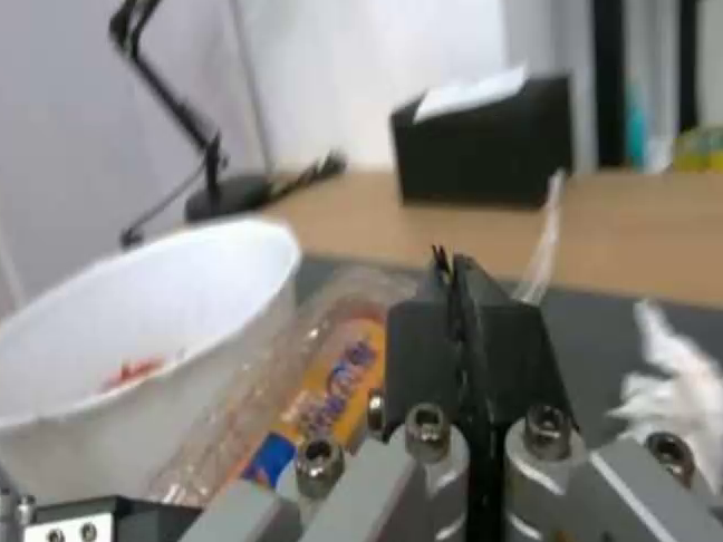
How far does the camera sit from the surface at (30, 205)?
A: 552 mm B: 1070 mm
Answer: B
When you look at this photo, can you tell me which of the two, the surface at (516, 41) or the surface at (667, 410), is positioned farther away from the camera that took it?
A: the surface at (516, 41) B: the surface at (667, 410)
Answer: A
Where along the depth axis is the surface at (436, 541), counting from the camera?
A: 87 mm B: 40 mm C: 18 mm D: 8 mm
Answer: A
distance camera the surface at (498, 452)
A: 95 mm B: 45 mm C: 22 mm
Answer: A
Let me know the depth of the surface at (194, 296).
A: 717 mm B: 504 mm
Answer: B
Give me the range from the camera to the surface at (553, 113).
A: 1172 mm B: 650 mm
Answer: B
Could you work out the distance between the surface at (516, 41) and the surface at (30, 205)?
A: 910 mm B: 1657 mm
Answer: A
